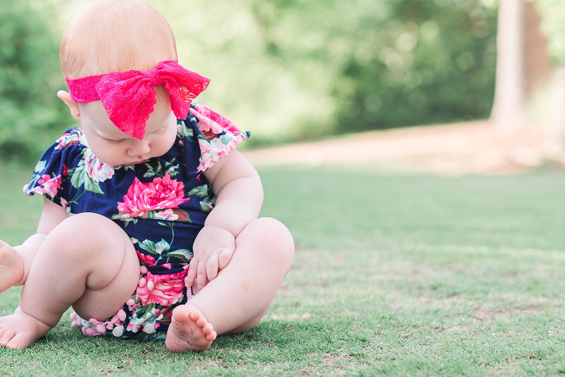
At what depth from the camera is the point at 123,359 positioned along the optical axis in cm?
179

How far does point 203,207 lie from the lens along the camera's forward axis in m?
2.07

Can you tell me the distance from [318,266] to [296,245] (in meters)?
0.47

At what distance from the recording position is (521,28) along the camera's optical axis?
10927 millimetres

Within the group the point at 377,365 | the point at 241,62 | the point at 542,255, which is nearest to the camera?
the point at 377,365

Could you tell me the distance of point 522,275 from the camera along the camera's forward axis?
2876 millimetres

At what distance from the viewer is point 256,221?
195 centimetres

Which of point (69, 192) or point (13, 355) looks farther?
point (69, 192)

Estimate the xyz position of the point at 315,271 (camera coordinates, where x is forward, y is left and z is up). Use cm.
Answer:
(306, -14, -36)

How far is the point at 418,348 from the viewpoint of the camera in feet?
6.14

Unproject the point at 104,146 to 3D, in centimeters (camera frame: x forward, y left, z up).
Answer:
(184, 47, 11)

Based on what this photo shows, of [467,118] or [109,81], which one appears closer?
[109,81]

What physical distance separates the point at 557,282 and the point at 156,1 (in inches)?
523

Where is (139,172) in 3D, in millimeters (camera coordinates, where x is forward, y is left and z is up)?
(2020, 414, 45)

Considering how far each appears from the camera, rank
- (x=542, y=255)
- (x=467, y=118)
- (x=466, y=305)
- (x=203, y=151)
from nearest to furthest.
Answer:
(x=203, y=151)
(x=466, y=305)
(x=542, y=255)
(x=467, y=118)

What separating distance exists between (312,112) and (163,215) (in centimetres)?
1397

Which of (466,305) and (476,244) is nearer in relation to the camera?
(466,305)

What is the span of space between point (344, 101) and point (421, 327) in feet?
49.5

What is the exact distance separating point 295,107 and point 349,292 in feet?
42.8

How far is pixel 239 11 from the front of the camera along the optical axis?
50.1 ft

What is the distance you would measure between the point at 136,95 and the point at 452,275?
1.69 meters

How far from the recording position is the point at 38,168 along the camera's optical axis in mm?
2098

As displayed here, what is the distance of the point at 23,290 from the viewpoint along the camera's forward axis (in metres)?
1.94
